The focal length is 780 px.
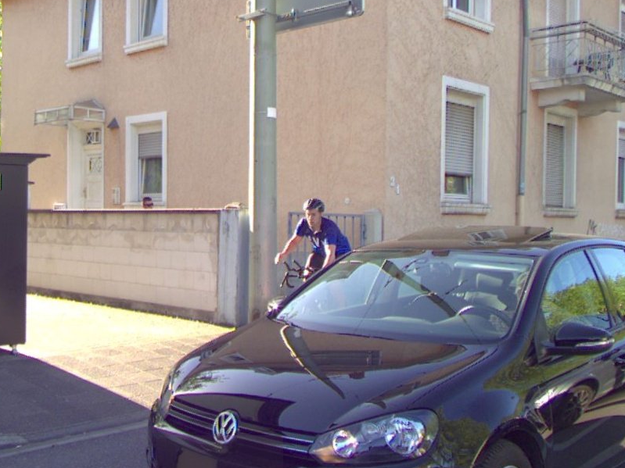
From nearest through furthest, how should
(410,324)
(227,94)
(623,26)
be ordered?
(410,324) < (227,94) < (623,26)

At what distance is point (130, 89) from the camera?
16.4 meters

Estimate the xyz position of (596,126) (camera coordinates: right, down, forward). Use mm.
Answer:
(6161, -2342, 19382)

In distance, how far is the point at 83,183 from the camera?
58.6 feet

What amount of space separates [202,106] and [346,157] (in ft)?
11.4

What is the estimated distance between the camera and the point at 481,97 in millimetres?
15388

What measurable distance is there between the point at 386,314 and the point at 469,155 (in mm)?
10037

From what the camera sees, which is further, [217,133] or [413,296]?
[217,133]

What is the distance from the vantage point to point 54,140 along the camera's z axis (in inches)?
714

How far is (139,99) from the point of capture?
1618cm

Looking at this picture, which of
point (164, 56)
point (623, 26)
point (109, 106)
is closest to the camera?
point (164, 56)

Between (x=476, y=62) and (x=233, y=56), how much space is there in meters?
4.32

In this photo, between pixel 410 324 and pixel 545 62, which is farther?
pixel 545 62

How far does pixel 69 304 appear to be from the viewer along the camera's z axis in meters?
11.2

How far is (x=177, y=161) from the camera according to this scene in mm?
15526

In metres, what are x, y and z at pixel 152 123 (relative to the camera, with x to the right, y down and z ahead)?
(-3.36, -2.26, 16.20)

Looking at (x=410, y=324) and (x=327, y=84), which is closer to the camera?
(x=410, y=324)

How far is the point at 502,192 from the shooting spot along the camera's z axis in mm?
15810

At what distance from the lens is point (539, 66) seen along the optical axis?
16962mm

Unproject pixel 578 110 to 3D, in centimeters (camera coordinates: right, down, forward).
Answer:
(558, -260, 1867)

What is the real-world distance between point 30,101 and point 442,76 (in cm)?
1044

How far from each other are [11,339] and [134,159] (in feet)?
31.4

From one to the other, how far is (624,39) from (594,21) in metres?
1.91
